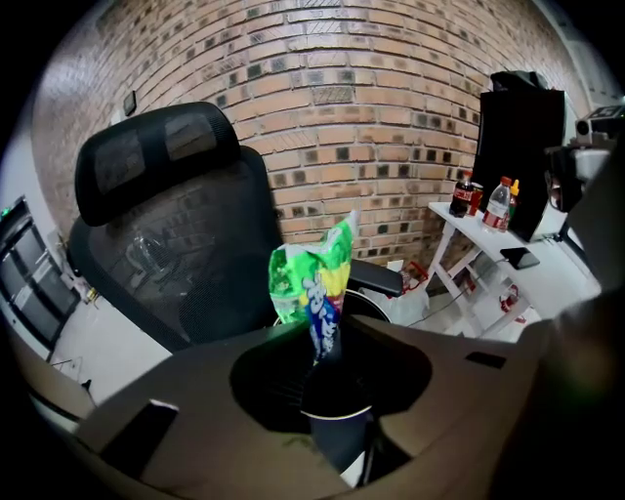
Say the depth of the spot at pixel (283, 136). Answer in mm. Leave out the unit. 392
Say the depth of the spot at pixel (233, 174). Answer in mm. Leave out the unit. 328
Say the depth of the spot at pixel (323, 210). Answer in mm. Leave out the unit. 552
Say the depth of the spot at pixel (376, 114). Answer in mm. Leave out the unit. 346
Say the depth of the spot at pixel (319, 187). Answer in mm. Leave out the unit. 496
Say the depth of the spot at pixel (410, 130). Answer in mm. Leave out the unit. 365
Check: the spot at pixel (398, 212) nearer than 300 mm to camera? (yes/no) no
